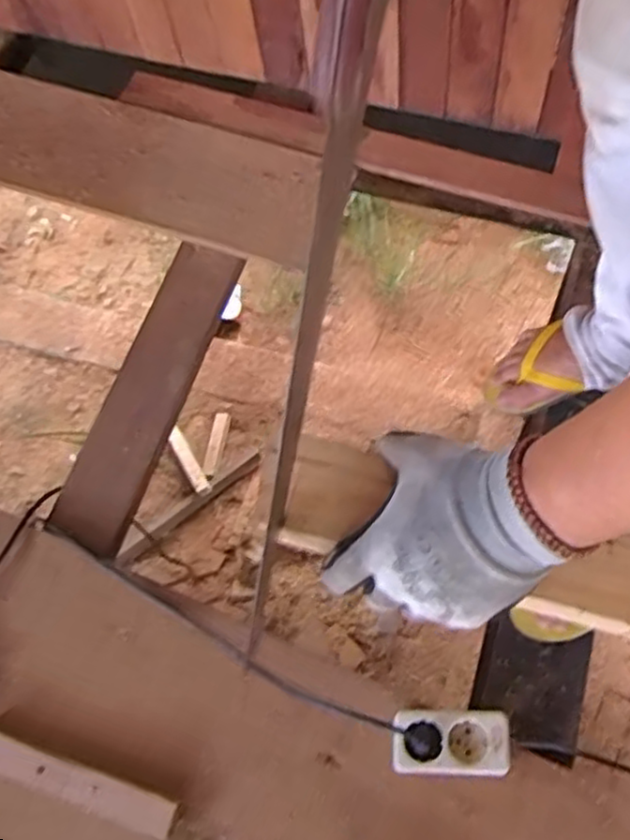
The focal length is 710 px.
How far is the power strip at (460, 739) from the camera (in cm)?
68.2
